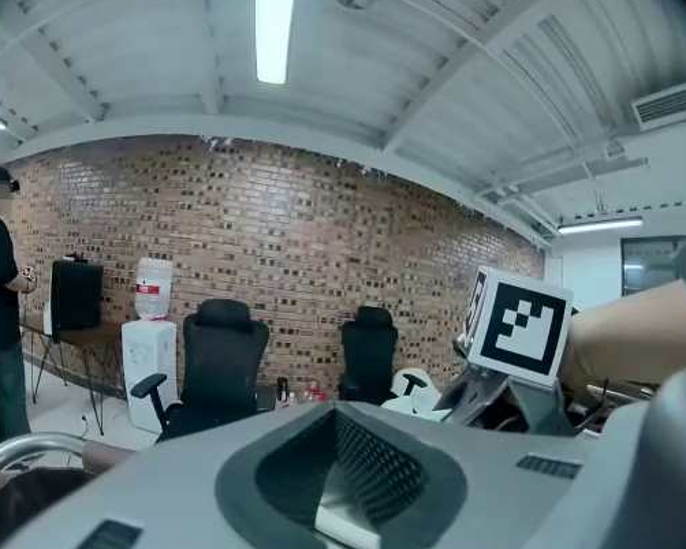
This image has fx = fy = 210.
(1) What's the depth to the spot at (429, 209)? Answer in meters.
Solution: 2.84
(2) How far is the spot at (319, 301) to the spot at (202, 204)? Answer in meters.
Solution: 1.75
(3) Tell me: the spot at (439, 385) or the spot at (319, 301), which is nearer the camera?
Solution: spot at (319, 301)
